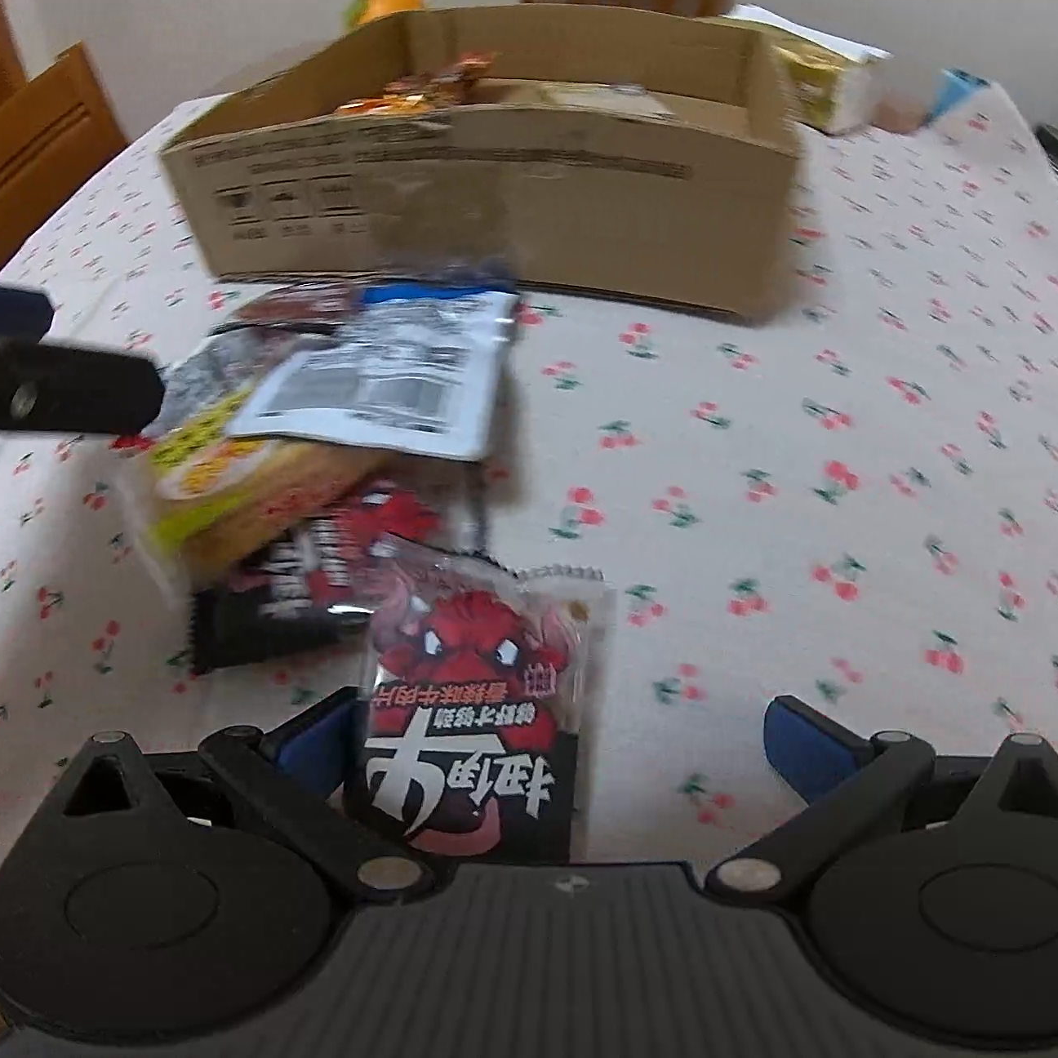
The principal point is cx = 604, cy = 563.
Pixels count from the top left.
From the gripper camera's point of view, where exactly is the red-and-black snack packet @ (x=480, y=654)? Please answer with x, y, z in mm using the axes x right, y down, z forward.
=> -20, 20, 126
